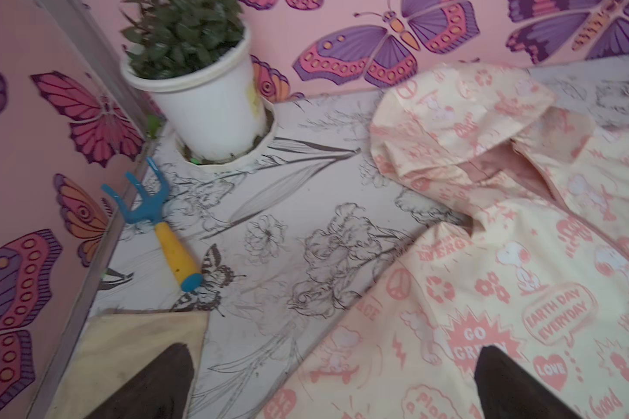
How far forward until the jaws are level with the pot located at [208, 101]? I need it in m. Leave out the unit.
0.311
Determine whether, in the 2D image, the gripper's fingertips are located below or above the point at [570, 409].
above
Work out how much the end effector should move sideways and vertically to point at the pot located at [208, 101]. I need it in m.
0.159 to the left and 0.024 up
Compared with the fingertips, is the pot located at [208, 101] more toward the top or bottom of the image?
top
